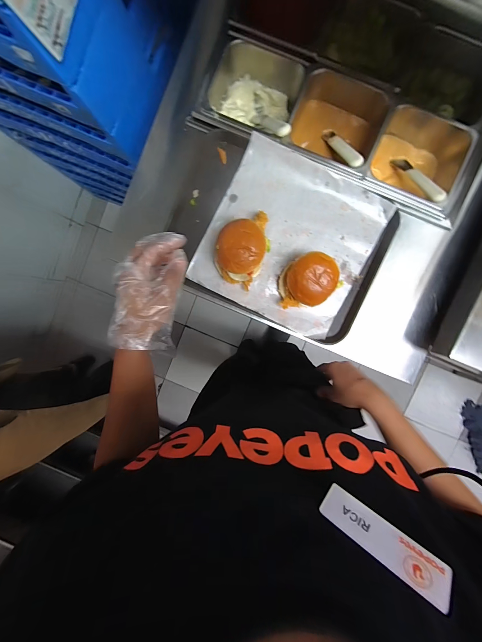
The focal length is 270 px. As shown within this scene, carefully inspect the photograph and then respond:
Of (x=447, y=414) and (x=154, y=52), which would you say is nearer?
(x=154, y=52)

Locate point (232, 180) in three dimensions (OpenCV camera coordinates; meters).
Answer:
(-0.016, -0.275, 0.522)

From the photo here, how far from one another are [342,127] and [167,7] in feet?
1.447

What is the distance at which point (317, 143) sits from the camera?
54.1 centimetres

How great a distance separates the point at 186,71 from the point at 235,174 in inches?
18.71

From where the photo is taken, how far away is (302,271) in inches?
17.99

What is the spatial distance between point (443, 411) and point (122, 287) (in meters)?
1.612

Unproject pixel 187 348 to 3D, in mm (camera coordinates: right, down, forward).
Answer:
(-279, 142, 1397)

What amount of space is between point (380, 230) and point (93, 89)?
586 mm

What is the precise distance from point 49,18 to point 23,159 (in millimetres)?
972

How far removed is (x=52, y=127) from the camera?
663 millimetres

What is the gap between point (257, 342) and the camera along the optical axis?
133.1cm

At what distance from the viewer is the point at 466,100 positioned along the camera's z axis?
1.742 feet

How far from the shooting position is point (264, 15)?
55.5cm

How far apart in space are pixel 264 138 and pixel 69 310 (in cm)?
135.9

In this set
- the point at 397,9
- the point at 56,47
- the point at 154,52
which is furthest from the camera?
the point at 154,52

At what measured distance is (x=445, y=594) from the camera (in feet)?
0.497

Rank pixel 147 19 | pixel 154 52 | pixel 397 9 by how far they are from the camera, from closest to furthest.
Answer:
pixel 397 9 → pixel 147 19 → pixel 154 52

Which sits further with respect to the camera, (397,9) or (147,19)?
(147,19)

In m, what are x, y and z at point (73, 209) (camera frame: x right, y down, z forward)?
(-0.790, -0.528, 1.261)

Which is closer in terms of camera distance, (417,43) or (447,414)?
(417,43)

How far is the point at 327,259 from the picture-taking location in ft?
1.486

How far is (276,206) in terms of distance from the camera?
1.734ft
